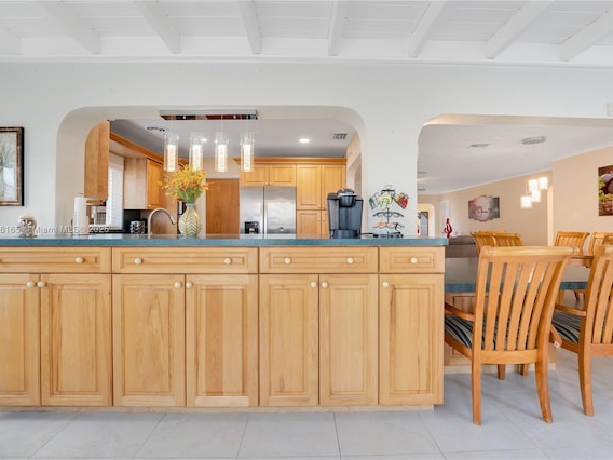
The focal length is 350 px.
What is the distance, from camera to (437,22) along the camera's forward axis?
2041mm

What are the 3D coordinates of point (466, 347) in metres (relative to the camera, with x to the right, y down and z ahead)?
(0.89, 0.65, 1.89)

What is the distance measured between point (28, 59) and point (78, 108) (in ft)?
1.52

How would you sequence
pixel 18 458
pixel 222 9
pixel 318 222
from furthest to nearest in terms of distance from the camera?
pixel 318 222 > pixel 222 9 > pixel 18 458

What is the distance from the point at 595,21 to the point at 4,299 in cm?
382

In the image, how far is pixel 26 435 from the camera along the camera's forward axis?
5.93 ft

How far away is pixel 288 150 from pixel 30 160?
147 inches

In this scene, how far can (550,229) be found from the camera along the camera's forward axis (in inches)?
286

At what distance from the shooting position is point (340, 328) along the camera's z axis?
1.89 meters

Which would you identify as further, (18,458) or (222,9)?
(222,9)

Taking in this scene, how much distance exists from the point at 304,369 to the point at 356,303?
456 mm

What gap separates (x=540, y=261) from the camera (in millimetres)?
1712

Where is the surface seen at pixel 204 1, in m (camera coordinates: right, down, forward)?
(-0.58, -1.31, 2.01)

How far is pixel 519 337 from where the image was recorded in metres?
1.82

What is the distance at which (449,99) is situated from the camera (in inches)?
97.1

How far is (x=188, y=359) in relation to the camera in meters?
1.89

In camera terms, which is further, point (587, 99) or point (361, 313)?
point (587, 99)

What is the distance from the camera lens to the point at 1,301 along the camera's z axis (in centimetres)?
193

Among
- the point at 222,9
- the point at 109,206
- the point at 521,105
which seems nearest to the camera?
the point at 222,9

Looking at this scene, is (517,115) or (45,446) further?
(517,115)

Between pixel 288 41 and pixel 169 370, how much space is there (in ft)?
7.17

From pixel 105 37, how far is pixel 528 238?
867 cm

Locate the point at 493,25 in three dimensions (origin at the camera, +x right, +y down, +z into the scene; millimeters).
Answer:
(1203, -1311, 2195)
